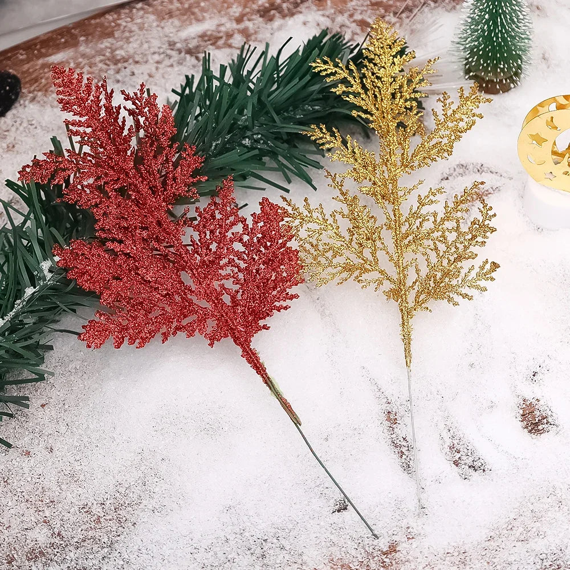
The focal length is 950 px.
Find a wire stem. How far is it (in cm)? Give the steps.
Position in the image: (295, 422)
Endpoints: (245, 348), (374, 536)
Size in the image = sqrt((374 - 245)^2 + (536 - 348)^2) = 228 px
Real size ≈ 9.8 cm
Distance = focal length * real size / size in the image = 950 * 9.8 / 228 = 40.8 cm
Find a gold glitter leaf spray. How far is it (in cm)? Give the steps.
Position in the image: (399, 213)
Endpoints: (379, 21), (420, 507)
Size in the image = sqrt((420 - 379)^2 + (507 - 21)^2) = 488 px
Real size ≈ 21.5 cm
Distance = focal length * real size / size in the image = 950 * 21.5 / 488 = 41.9 cm
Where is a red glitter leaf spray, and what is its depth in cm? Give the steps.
Position in the image: (160, 244)
Endpoints: (54, 66), (375, 535)
Size in the image = sqrt((375 - 54)^2 + (535 - 66)^2) = 568 px
Real size ≈ 24.4 cm
Distance = focal length * real size / size in the image = 950 * 24.4 / 568 = 40.8 cm
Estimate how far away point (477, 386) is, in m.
0.425
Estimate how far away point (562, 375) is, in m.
0.424
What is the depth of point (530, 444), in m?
0.415
